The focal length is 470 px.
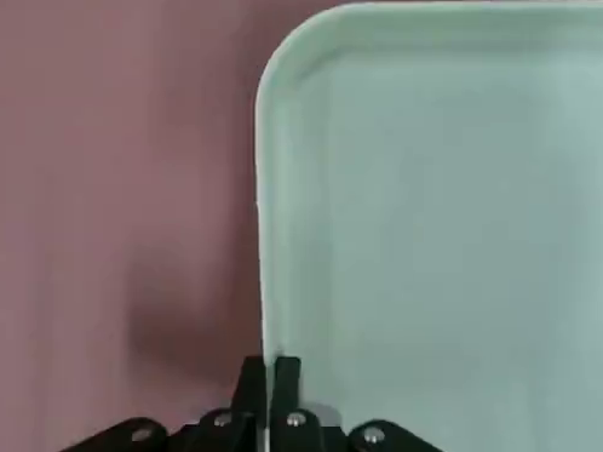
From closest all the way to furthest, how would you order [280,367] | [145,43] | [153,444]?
[153,444] → [280,367] → [145,43]

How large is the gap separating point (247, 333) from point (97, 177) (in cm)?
7.7

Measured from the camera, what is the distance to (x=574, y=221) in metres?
0.17

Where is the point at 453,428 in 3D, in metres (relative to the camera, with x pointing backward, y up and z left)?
(-0.175, -0.076, -0.057)

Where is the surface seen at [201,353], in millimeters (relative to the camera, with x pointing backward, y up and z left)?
(-168, -46, 36)

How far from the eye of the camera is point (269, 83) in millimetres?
161

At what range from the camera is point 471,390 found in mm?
174

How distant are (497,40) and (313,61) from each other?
0.215 ft

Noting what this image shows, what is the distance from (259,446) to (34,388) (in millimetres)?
96

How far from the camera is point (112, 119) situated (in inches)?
6.42

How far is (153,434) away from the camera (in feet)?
0.34

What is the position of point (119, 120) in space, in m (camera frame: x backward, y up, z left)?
(-0.163, 0.037, 0.064)

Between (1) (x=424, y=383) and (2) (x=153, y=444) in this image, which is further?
(1) (x=424, y=383)

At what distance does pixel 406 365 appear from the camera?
17.4 centimetres

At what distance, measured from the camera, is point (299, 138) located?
17.0 cm

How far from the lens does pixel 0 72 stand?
0.16 metres

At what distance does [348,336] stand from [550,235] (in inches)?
3.26

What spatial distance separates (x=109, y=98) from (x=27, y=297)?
77 millimetres

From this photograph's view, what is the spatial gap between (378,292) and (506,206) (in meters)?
0.06

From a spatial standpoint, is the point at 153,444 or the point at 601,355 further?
the point at 601,355

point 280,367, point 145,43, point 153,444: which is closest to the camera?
point 153,444

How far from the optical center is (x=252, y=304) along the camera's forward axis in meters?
0.17

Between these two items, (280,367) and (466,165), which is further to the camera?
(466,165)
